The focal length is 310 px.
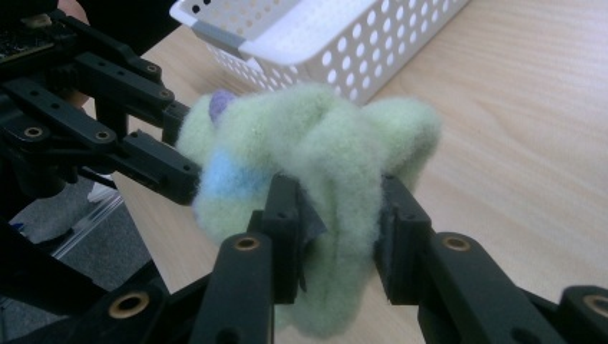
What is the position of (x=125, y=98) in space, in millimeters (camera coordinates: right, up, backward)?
(-94, 40, -164)

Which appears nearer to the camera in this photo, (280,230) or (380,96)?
(280,230)

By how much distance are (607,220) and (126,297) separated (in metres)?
0.22

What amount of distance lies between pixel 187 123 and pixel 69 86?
63mm

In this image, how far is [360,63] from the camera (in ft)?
0.72

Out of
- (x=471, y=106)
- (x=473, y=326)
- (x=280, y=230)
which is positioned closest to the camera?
(x=473, y=326)

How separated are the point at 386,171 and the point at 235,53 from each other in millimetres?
191

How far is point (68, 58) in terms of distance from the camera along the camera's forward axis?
0.482 ft

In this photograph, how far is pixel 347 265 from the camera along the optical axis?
0.09 metres

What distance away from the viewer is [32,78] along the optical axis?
0.14 m

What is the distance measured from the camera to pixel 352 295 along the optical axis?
0.288 feet

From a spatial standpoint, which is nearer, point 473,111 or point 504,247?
point 504,247

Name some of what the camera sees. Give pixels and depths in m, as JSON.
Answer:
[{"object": "sock", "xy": [316, 154], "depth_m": 0.083}]

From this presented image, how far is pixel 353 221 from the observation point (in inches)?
3.29

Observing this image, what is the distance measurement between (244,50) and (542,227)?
217mm

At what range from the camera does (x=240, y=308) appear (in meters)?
0.05

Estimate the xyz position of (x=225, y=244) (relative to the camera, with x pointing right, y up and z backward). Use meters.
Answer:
(-0.017, -0.015, -0.067)

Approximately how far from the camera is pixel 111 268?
1003mm
